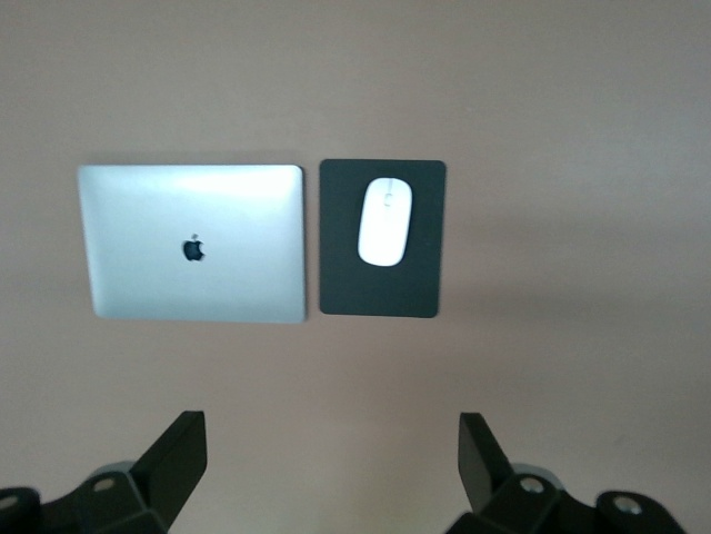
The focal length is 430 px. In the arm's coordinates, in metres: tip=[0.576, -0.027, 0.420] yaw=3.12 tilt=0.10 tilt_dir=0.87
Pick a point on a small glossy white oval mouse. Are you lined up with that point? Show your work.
Small glossy white oval mouse: at (386, 221)
Going straight down, the gripper lands at: (370, 266)
Offset right in the image: about 0.022 m
Offset up in the image: about 0.060 m
Image right, in the arm's axes = (cos(yaw), sin(yaw)) = (cos(3.12), sin(3.12)) = (-1.000, 0.022)
Image up, in the arm's axes = (-sin(yaw), cos(yaw)) = (-0.022, -1.000)
Move = offset right * image right + offset up * image up = 0.022 * (-1.000, 0.022) + 0.060 * (-0.022, -1.000) = (-0.023, -0.060) m
New position = tip + move = (0.576, -0.027) + (-0.023, -0.060) = (0.553, -0.087) m
Distance to move = sqrt((-0.023)^2 + (-0.060)^2) = 0.064 m
Lined up (within 0.02 m)? 0.064 >= 0.02, so no
